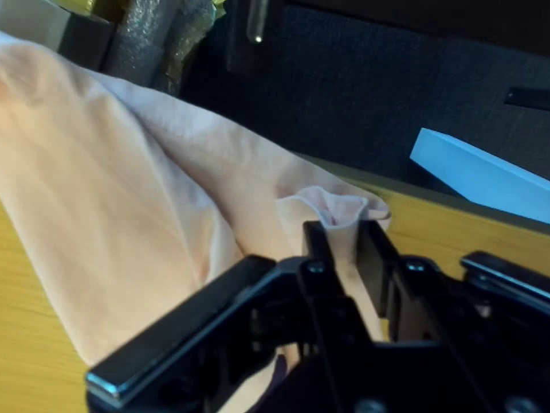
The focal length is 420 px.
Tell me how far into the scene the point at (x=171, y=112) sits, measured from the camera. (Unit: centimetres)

17.7 centimetres.

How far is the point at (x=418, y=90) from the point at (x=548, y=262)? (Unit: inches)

30.6 inches.

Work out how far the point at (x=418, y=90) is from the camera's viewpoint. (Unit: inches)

36.6 inches.

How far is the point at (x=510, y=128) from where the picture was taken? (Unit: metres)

0.972 metres.

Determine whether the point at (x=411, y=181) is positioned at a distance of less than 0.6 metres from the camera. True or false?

False.

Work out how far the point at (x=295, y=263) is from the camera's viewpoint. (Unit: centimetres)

12.9 centimetres.

